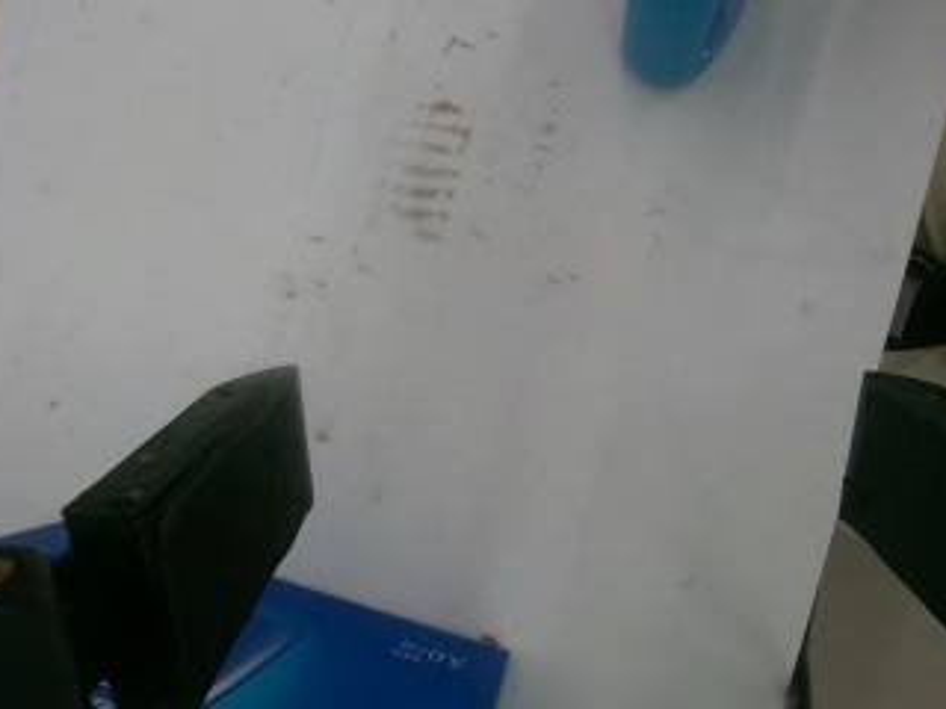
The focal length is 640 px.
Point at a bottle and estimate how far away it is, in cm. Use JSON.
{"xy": [678, 36], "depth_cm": 27.2}
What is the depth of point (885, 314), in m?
0.304
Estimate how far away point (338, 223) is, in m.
0.335
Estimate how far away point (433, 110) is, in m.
0.330
